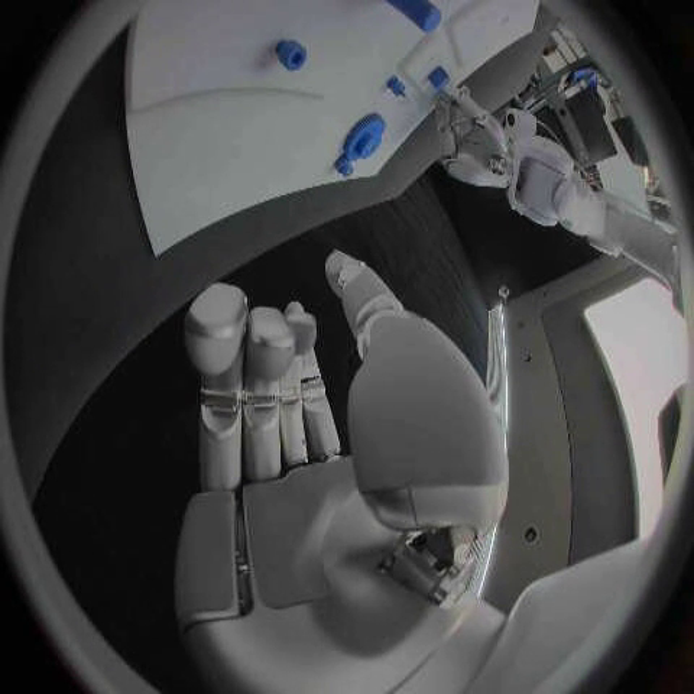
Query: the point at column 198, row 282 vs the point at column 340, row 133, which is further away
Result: the point at column 198, row 282
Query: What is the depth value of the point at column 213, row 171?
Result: 10.4 cm
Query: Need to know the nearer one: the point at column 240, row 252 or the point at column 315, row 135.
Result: the point at column 315, row 135
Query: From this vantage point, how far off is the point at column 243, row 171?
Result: 12.7 cm
